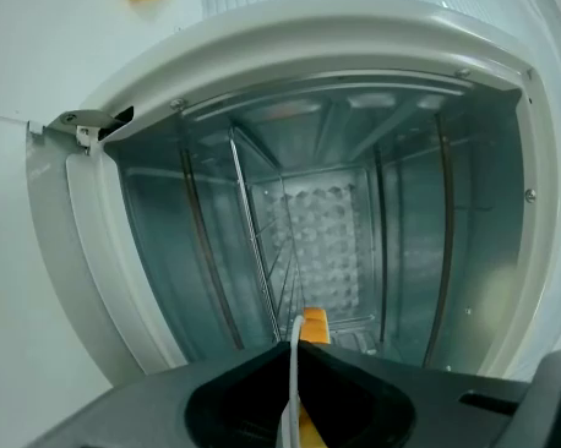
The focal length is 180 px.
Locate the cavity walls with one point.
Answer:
(211, 256)

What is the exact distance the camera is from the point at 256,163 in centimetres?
20.0

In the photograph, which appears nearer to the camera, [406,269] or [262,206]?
[406,269]

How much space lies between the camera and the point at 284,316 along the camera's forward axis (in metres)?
0.340

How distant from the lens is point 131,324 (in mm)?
74

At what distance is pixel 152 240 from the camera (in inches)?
4.38

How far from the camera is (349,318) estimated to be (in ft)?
1.071

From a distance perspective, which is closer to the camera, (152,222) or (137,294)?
(137,294)

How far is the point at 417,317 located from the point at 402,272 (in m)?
0.070

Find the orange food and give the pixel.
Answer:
[314,326]

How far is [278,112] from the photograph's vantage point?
9.2 centimetres

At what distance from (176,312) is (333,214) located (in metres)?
0.266

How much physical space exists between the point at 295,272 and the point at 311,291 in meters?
0.051

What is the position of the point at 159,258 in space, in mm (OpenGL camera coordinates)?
(-83, -22, -113)

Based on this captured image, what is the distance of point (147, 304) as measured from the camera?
0.082m

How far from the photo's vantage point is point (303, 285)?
0.331 metres

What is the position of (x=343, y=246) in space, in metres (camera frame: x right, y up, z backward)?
(0.111, -0.038, -0.311)

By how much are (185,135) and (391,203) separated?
0.839ft

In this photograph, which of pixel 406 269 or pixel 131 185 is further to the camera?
pixel 406 269
